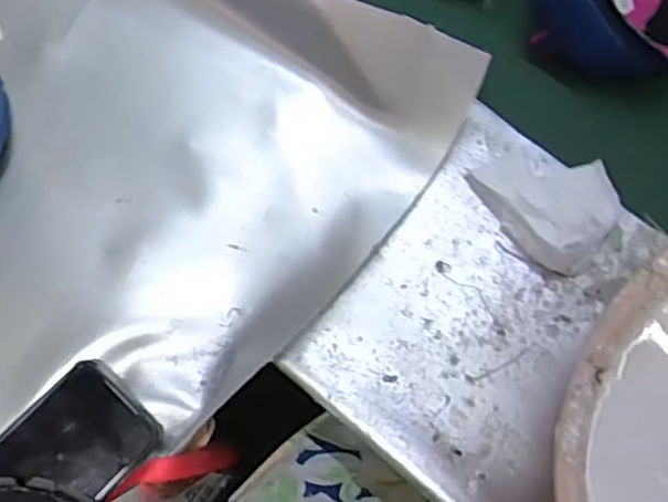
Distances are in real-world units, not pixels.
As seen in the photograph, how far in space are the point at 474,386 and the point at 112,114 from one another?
1.159ft

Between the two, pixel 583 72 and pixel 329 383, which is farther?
pixel 583 72

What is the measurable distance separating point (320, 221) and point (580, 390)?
0.755 feet

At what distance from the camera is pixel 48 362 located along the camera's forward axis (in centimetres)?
49.0

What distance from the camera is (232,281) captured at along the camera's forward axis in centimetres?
50.9

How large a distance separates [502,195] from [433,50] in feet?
0.388

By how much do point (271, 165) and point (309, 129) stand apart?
4.1 cm

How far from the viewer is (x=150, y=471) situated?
41.8 centimetres

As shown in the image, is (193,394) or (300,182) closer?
(193,394)

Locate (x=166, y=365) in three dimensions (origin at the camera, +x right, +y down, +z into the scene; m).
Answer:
(-0.119, 0.081, 0.488)

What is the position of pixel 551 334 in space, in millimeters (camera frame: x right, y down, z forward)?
(153, 59, 486)

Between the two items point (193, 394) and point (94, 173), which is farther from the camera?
point (94, 173)

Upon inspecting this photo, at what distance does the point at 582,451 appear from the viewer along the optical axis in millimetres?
344

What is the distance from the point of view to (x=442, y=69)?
1.652ft

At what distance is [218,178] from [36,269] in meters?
0.151

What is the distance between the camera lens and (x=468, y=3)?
60.3 cm

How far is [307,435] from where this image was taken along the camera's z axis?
1.714 feet

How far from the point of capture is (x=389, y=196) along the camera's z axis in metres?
0.518

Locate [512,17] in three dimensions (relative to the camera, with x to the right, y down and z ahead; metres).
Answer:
(0.151, -0.197, 0.582)

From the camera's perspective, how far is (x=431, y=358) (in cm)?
48.8

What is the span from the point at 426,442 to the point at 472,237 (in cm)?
15.2
